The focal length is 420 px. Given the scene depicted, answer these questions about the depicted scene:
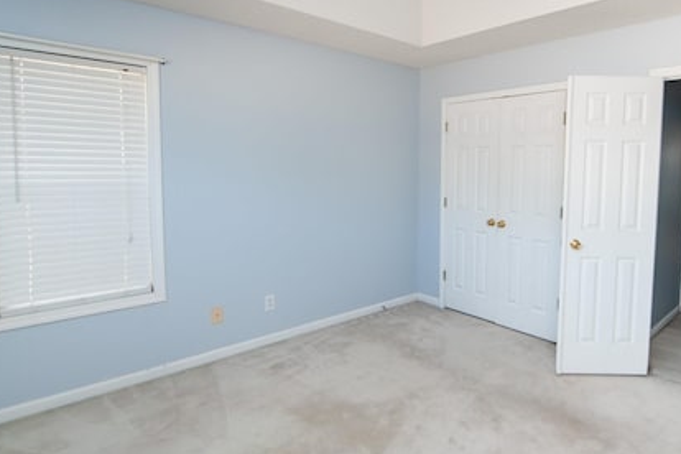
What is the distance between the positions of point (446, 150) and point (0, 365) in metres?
3.52

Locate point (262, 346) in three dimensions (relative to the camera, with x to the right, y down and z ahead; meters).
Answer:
(-0.57, 0.92, 3.55)

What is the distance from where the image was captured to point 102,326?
2966 millimetres

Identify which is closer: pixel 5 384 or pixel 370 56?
pixel 5 384

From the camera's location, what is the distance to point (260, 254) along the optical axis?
11.4ft

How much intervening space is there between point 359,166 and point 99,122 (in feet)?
6.50

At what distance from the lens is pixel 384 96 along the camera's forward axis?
398 cm

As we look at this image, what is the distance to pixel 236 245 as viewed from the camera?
3.37 metres

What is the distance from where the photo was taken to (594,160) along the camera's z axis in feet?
8.56

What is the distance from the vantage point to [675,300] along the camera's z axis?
12.2 ft

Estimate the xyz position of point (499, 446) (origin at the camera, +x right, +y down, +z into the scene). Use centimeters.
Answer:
(84, 112, 215)

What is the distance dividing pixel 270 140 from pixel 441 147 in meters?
1.70

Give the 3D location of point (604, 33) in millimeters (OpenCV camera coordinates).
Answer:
(1965, -1439, 2728)

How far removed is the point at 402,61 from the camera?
3.94 m

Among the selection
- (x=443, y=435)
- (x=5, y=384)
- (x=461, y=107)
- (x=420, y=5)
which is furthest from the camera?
(x=461, y=107)

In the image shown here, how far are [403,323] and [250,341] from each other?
4.35ft

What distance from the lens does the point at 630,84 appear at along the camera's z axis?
246 centimetres

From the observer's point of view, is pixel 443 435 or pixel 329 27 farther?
pixel 329 27

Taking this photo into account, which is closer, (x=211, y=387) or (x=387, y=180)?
(x=211, y=387)

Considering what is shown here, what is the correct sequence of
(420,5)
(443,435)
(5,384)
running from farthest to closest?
(420,5) > (5,384) > (443,435)

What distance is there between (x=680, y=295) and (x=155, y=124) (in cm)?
489

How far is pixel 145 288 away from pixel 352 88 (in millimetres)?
2266

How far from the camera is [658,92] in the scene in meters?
2.41
